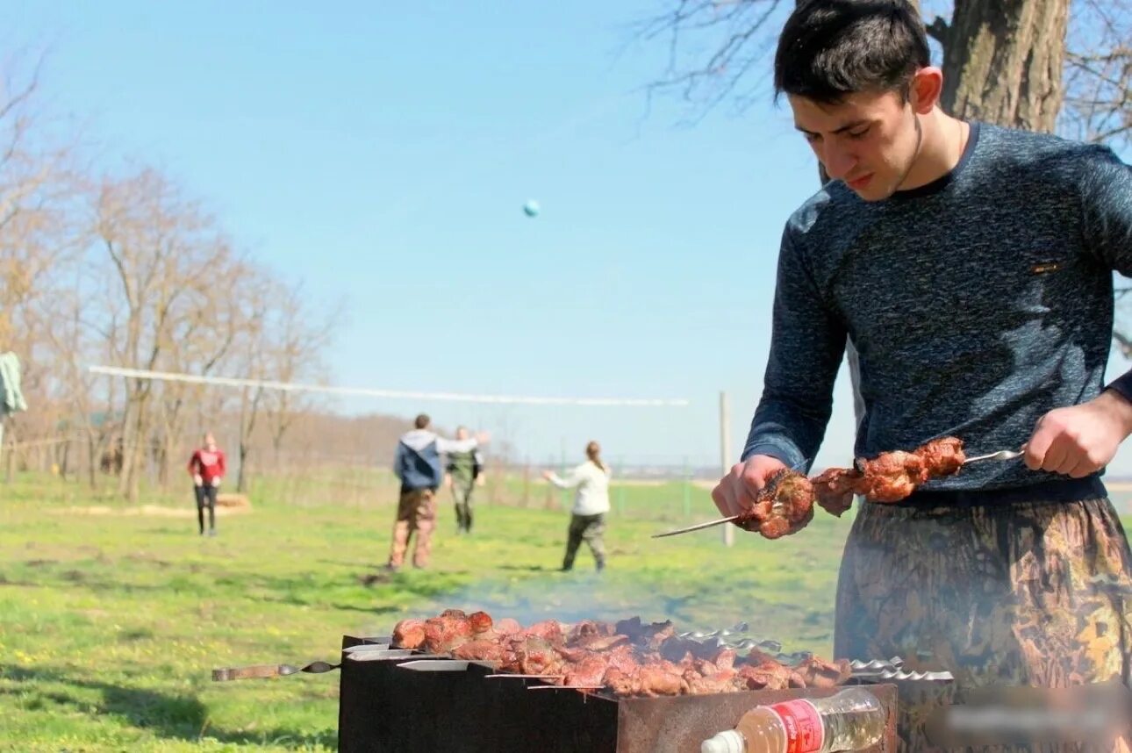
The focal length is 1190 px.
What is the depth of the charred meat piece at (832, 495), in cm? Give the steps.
Edge pixels: (837, 467), (837, 517)
Physical size ≈ 10.6 cm
Apparent size = 517 - 467 = 50 px
Depth = focal length * physical size / apparent size = 1190 * 10.6 / 50 = 252.3 cm
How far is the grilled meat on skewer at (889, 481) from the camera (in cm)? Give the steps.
Edge pixels: (814, 495), (966, 457)
Physical size ≈ 29.8 cm
Apparent size = sqrt((966 - 814)^2 + (495 - 457)^2) = 157 px
Depth = focal length * physical size / apparent size = 1190 * 29.8 / 157 = 225.9 cm
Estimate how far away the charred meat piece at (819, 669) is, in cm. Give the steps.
Edge pixels: (793, 670), (851, 673)
Physical size ≈ 10.8 cm
Apparent size = sqrt((851 - 793)^2 + (673 - 670)^2) = 58 px
Depth = focal length * physical size / apparent size = 1190 * 10.8 / 58 = 221.6 cm
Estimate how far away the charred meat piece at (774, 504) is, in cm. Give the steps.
Edge pixels: (808, 478), (760, 534)
Physical size ≈ 15.5 cm
Apparent size = sqrt((808 - 760)^2 + (534 - 478)^2) = 74 px
Depth = focal length * physical size / apparent size = 1190 * 15.5 / 74 = 249.3 cm
